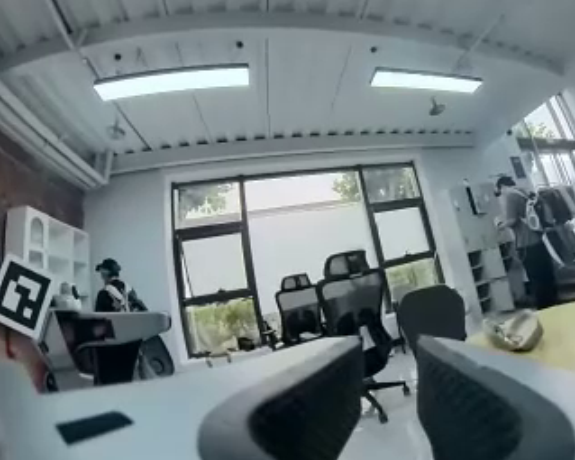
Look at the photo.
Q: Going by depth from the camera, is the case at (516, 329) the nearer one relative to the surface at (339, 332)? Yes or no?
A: Yes.
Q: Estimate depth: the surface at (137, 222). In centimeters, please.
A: About 342.0 cm.
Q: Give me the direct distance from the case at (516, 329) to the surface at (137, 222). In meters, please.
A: About 3.785 m.
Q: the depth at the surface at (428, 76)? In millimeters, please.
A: About 1890 mm.
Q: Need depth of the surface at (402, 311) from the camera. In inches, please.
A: About 60.9 in.
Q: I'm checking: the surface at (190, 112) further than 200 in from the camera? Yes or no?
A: No.
